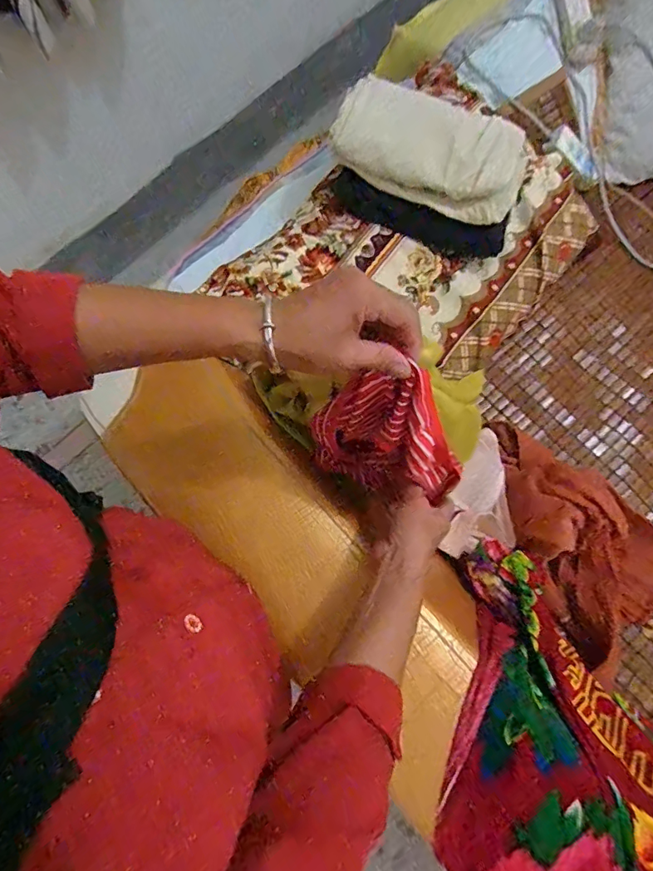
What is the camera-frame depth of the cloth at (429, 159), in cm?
66.4
